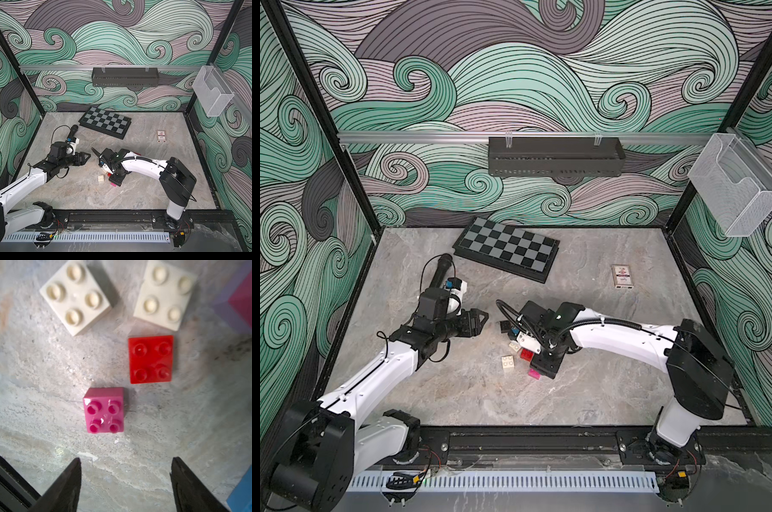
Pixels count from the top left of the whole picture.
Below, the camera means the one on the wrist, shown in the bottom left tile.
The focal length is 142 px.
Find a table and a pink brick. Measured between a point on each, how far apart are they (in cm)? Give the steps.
Table: at (17, 364), depth ≈ 11.9 cm
Pink brick: at (104, 410), depth ≈ 11.4 cm
Difference across the image ≈ 8.3 cm
Depth difference = 11.9 - 11.4 = 0.5 cm
Distance = √(difference across the image² + depth difference²) = √(8.3² + 0.5²) = 8.3 cm
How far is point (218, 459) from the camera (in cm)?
15.9
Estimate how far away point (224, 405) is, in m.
0.137
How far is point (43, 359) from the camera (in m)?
0.118
